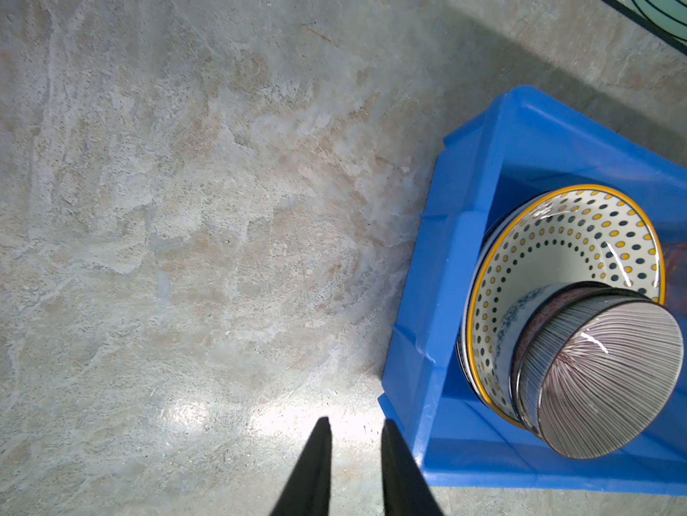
the surface at (282, 433) depth value:
261 mm
the table at pixel (127, 224) depth value:
222 mm
the surface at (153, 28) depth value:
215 mm
the surface at (174, 369) depth value:
238 mm
the surface at (313, 37) depth value:
237 mm
the surface at (424, 351) depth value:
175 mm
the surface at (174, 369) → the table at pixel (127, 224) length:
111 mm
the surface at (153, 28) distance from the surface at (424, 351):
278 mm
